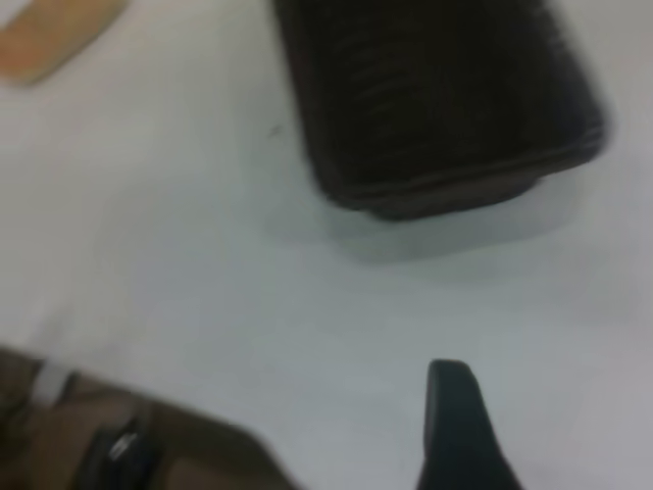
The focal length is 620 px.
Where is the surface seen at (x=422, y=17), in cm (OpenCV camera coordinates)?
(9.3, -21.2, 56.9)

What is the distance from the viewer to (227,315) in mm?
472

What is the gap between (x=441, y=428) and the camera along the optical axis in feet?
0.321

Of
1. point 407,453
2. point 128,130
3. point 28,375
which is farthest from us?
point 128,130

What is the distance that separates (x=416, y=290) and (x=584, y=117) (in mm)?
163

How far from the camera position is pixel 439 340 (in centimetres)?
44.7

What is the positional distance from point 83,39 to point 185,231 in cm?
23.6

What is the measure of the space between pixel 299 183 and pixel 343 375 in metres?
0.164

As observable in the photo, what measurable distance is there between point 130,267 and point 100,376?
3.42 inches

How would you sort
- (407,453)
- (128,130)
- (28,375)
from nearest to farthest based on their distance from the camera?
(407,453), (28,375), (128,130)

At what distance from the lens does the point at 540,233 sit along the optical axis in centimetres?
47.4

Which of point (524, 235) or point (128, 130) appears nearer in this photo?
point (524, 235)

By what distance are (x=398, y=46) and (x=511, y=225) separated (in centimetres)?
19.7

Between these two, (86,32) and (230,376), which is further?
(86,32)

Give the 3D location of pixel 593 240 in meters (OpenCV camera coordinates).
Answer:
(0.203, -0.007, 0.467)

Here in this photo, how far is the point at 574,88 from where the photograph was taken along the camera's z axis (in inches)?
16.16

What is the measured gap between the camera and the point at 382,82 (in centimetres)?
54.4

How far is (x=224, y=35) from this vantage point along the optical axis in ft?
1.925

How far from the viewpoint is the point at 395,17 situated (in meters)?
0.572

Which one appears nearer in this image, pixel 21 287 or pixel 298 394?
pixel 298 394

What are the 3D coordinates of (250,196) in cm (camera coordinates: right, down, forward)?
(-5.8, -4.4, 51.3)

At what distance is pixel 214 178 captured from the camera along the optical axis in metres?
0.523

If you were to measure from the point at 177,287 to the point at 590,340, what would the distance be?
1.003ft
